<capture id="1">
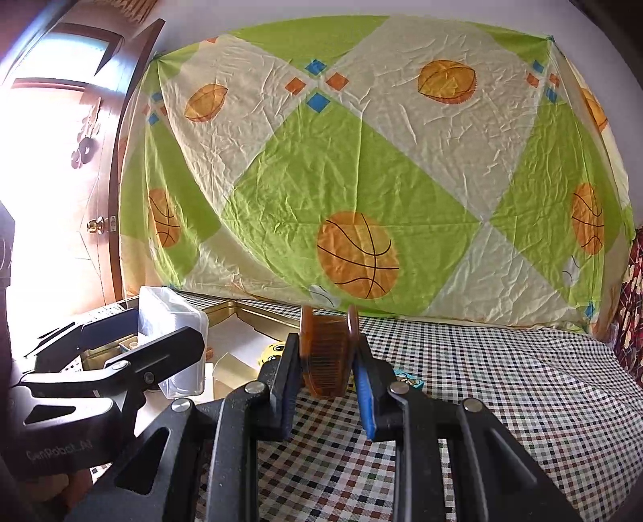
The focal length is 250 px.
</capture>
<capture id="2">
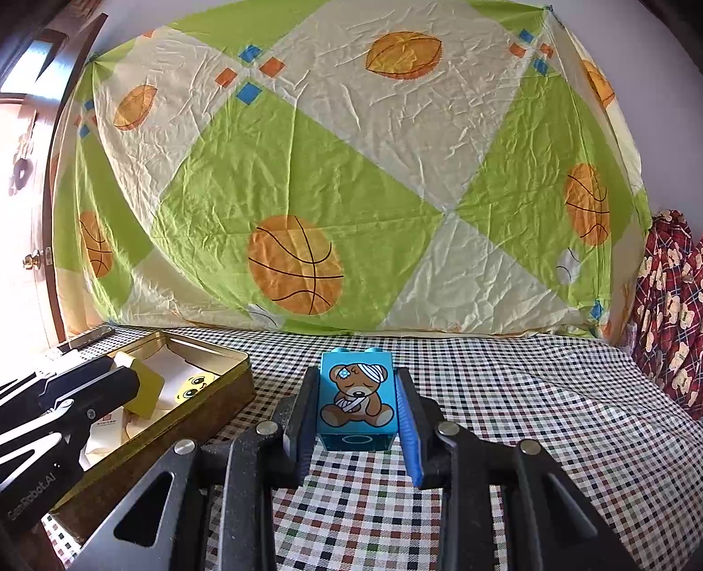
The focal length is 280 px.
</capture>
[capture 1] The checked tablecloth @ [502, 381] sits 253 millimetres from the camera.
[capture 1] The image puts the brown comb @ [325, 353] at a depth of 106 millimetres.
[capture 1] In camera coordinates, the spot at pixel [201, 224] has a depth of 536 millimetres.
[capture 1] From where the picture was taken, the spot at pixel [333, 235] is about 450 millimetres away.
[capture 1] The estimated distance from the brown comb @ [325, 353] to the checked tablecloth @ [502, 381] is 305 millimetres.
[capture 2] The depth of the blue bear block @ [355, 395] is 103 millimetres.
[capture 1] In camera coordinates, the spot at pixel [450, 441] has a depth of 59 millimetres.
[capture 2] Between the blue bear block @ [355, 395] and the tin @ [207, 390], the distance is 185 millimetres.
